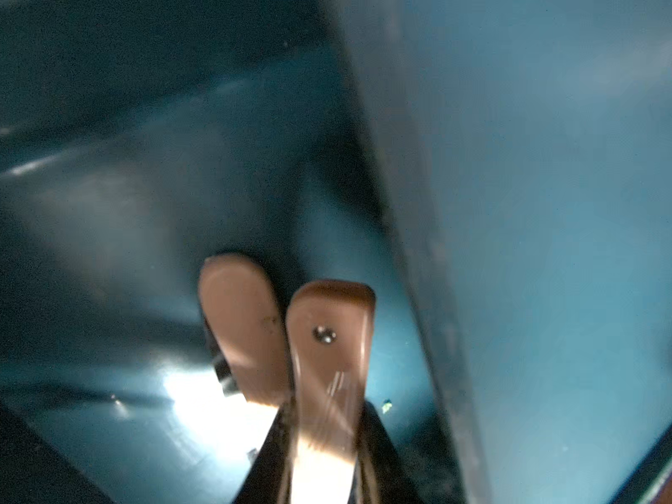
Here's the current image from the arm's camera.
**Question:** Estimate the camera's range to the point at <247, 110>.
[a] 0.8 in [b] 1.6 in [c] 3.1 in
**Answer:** [c]

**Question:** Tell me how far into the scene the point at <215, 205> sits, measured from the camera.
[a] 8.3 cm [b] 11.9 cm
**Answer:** [a]

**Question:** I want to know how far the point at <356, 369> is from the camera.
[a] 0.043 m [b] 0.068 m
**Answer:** [b]

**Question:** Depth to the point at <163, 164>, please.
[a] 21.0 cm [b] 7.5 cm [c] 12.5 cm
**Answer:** [b]

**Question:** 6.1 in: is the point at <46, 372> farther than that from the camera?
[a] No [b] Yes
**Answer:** [a]

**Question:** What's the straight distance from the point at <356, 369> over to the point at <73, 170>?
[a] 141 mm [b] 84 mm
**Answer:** [b]

